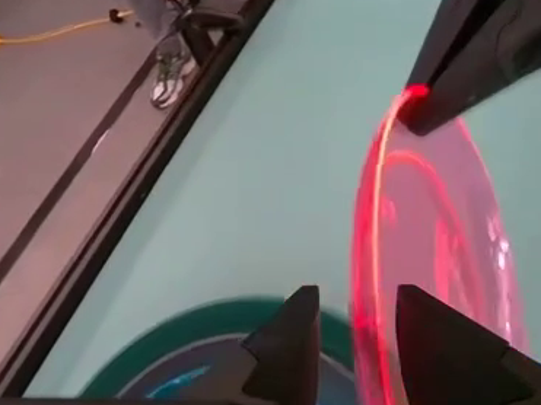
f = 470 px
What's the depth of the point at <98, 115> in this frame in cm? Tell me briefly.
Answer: Roughly 215.3 cm.
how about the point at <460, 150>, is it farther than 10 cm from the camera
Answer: Yes
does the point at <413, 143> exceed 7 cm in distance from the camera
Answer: Yes
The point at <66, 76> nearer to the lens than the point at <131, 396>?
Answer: No
